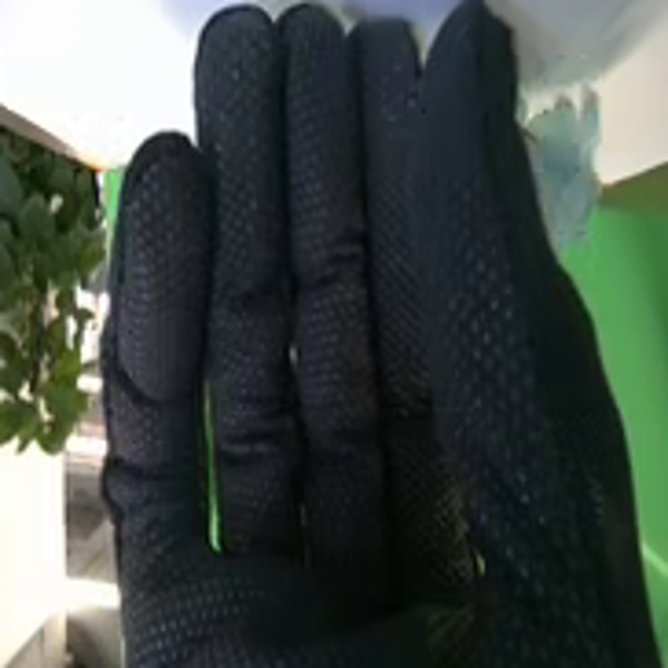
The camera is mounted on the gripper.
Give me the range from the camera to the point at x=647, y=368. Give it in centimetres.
~110.9 cm
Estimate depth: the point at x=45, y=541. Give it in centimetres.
~323.4 cm
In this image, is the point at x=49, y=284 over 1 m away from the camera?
yes
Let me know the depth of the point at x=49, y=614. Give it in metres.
~3.298 m
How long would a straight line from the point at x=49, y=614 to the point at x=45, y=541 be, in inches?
~14.7 in
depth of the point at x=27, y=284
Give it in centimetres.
~251.8 cm
